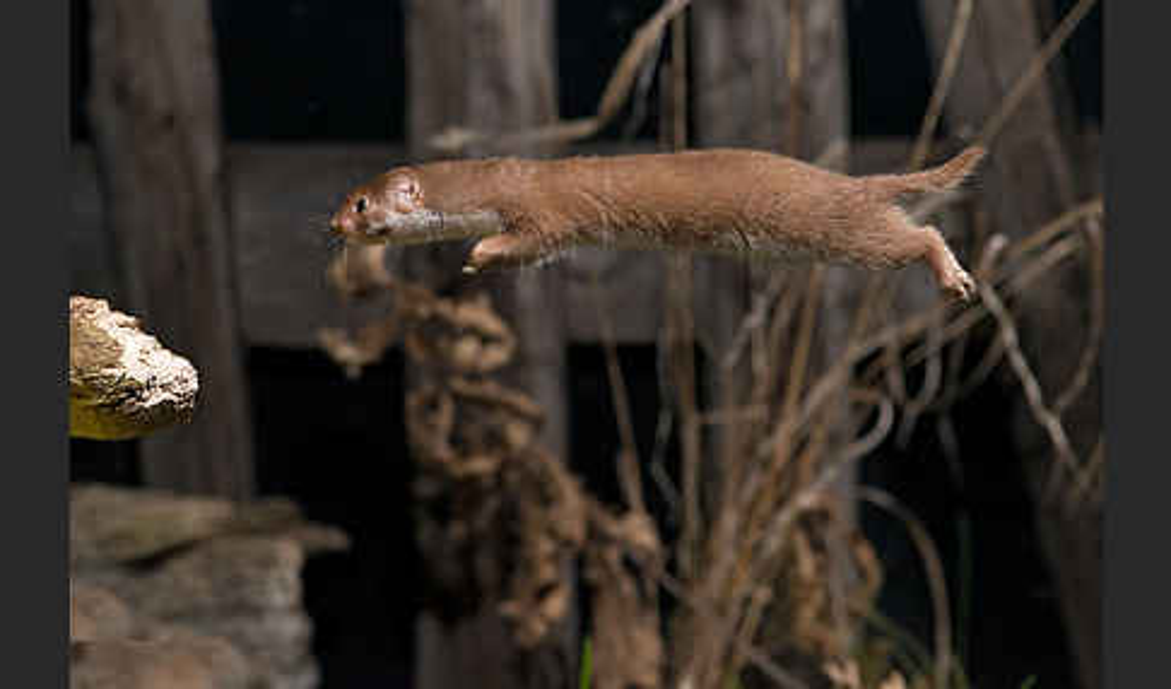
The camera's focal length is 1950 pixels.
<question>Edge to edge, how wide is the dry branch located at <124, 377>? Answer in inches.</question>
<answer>2.0 inches</answer>
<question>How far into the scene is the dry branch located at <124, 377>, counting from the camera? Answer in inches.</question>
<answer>24.5 inches</answer>
